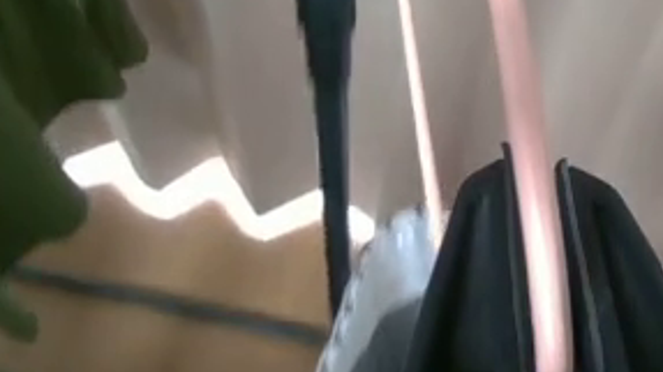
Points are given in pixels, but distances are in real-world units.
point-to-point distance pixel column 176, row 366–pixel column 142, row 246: 0.187 meters
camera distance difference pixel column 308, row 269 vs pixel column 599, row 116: 0.253 meters
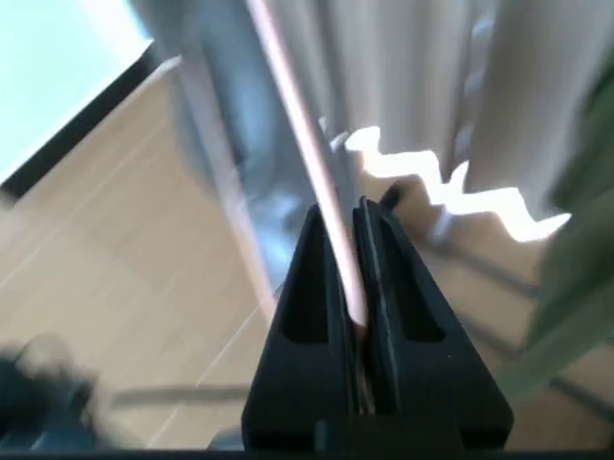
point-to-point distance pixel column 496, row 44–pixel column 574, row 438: 0.813 meters
